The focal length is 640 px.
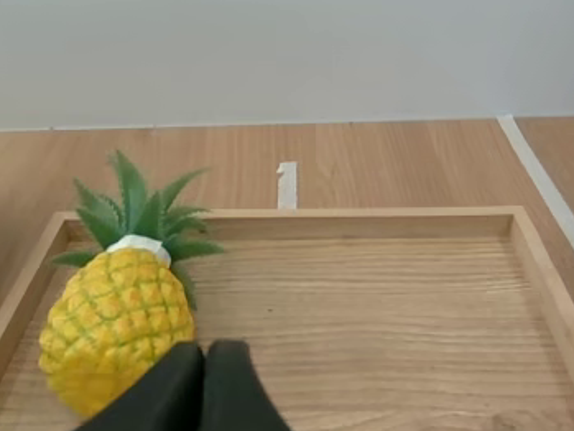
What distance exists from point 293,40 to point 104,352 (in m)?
0.292

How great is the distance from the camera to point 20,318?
0.301 metres

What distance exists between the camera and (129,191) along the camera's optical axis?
0.305 meters

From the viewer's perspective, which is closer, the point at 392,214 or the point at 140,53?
the point at 392,214

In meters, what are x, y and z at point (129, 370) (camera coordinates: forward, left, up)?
(0.228, 0.056, -0.055)

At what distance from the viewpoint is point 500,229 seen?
0.346 metres

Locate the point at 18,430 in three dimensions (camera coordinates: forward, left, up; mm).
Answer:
(260, 109, -87)

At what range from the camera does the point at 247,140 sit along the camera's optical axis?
467 millimetres

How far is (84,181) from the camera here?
1.408ft

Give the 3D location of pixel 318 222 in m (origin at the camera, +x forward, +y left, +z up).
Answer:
(0.349, -0.017, -0.004)

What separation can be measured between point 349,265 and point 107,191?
0.577ft

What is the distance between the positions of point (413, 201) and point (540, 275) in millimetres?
105

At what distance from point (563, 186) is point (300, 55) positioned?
0.651 ft

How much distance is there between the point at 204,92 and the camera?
18.69 inches

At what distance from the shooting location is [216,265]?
339 mm

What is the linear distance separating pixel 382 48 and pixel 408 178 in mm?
102

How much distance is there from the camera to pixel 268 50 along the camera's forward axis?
1.492ft

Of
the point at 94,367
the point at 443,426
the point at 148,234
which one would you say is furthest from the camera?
the point at 148,234

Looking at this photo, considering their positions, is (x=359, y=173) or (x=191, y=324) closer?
(x=191, y=324)

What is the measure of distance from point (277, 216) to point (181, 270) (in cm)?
6.5

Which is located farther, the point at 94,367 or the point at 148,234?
the point at 148,234

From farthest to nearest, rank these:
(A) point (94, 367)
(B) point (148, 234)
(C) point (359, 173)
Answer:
1. (C) point (359, 173)
2. (B) point (148, 234)
3. (A) point (94, 367)

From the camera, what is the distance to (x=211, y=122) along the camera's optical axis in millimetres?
488
